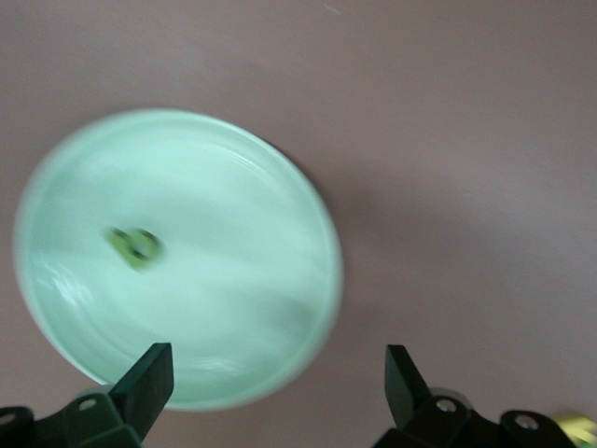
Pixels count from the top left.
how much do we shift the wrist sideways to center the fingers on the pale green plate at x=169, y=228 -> left: 3.1 inches
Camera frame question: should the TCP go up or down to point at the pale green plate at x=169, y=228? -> up
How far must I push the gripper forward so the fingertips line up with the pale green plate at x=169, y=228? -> 3.3 inches
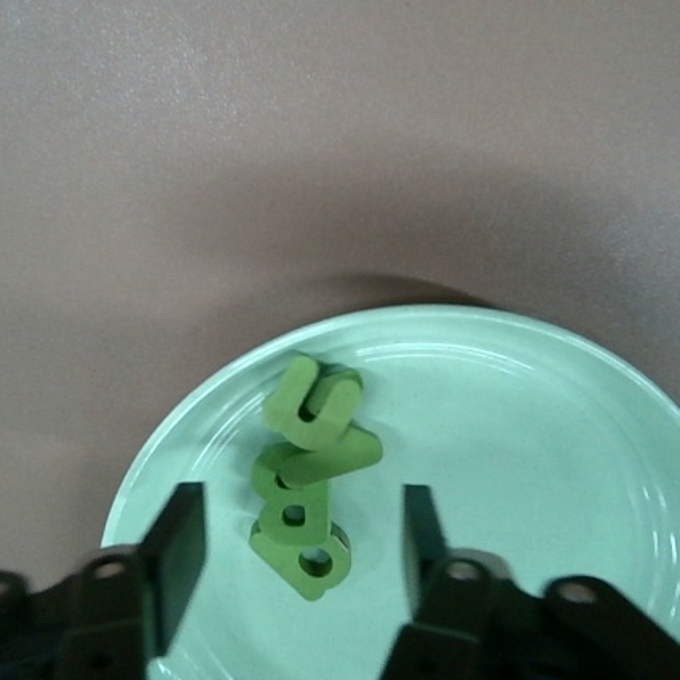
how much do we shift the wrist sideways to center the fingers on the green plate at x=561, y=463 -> right: 3.3 inches
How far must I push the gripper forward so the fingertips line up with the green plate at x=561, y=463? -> 1.6 inches
